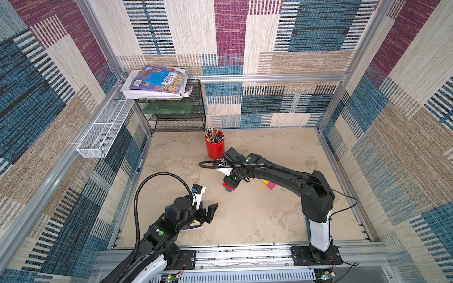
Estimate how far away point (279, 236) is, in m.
0.810
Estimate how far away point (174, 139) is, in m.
1.193
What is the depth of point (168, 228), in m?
0.603
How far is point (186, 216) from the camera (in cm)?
61.4
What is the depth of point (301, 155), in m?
1.106
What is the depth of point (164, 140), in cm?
118.7
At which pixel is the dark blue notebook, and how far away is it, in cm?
(196, 223), 82.6 cm
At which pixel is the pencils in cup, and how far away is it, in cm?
(212, 135), 102.3 cm
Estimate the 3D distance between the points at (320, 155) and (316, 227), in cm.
63.6
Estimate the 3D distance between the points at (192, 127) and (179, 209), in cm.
76.8
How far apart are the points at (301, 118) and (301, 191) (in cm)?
85.0
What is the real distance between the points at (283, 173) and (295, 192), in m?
0.066
